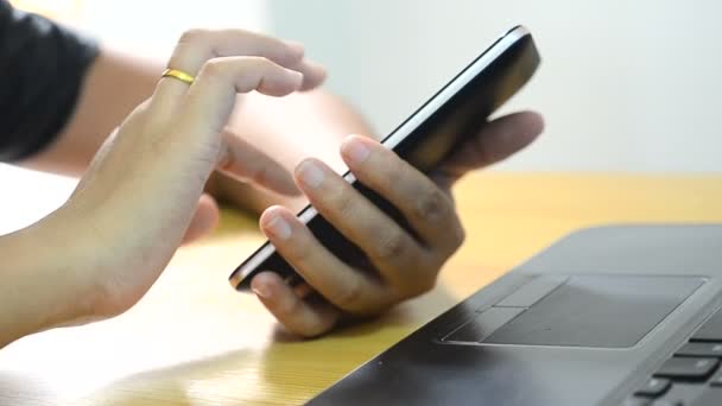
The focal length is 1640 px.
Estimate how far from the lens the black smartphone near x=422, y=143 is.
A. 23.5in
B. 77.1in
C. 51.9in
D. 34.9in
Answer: A
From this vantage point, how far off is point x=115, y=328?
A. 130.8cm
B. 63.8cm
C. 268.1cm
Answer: B
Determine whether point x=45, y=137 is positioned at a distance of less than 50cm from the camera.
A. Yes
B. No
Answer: B
